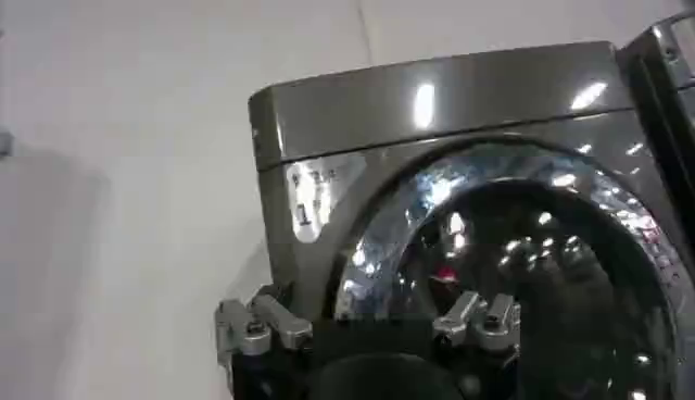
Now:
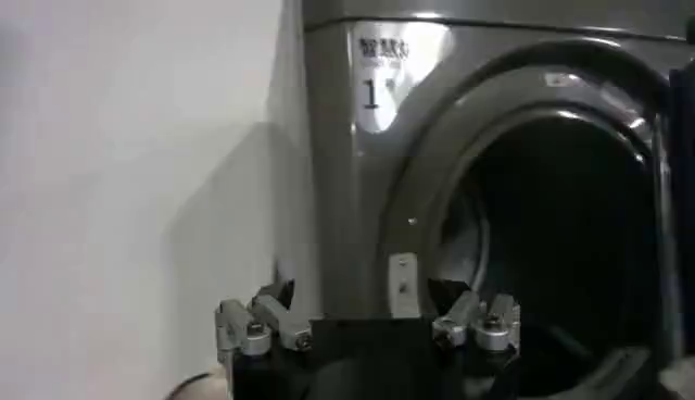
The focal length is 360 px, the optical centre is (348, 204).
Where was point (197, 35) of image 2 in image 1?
[220, 154]
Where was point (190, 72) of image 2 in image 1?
[217, 184]
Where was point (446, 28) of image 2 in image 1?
[357, 154]
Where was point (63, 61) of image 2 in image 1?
[127, 194]
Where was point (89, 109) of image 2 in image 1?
[145, 226]
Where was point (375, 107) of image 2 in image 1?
[307, 223]
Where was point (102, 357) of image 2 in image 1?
out of view
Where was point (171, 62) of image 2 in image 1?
[202, 179]
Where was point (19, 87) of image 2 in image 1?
[99, 219]
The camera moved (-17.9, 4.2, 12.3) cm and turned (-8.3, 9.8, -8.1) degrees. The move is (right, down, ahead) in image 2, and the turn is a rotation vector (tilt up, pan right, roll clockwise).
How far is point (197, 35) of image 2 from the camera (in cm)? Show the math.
In image 1: (220, 154)
Lens distortion: small
Without the rotation = (220, 154) rotated by (8.3, -9.8, 8.1) degrees = (153, 68)
Disparity in x = 153 - 197 = -44 px
Pixels from centre = 153 - 348 = -195 px
Depth = (focal length * move right - pixels from centre * move ahead) / disparity = (360 * (-17.9) - (-195) * 12.3) / (-44) = (-6444 - (-2398.5)) / (-44) = -4045.5 / (-44) = 91.9 cm
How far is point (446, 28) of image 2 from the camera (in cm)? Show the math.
In image 1: (357, 154)
Lens distortion: small
Without the rotation = (357, 154) rotated by (8.3, -9.8, 8.1) degrees = (306, 96)
Disparity in x = 306 - 446 = -140 px
Pixels from centre = 306 - 348 = -42 px
Depth = (focal length * move right - pixels from centre * move ahead) / disparity = (360 * (-17.9) - (-42) * 12.3) / (-140) = (-6444 - (-516.6)) / (-140) = -5927.4 / (-140) = 42.3 cm
